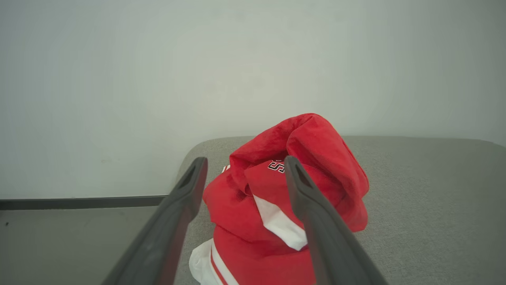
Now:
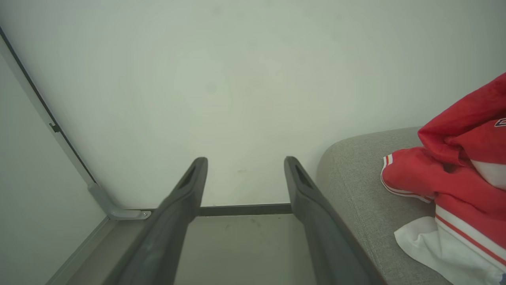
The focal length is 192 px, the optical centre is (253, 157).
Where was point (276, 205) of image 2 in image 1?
[149, 197]
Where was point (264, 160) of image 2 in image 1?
[131, 150]
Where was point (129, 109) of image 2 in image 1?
out of view
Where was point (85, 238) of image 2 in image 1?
out of view
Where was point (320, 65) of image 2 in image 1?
[188, 57]
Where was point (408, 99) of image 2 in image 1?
[271, 110]
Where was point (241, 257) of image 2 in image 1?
[97, 256]
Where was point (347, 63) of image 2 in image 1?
[216, 63]
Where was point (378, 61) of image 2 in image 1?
[246, 68]
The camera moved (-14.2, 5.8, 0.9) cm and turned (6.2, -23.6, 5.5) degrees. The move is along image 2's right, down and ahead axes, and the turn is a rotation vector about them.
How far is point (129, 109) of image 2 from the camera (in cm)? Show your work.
Same point in image 1: out of view, so can't triangulate
Depth by eye ≈ 62.3 cm
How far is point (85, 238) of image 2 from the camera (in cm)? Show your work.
Same point in image 1: out of view, so can't triangulate
Depth by eye ≈ 74.5 cm
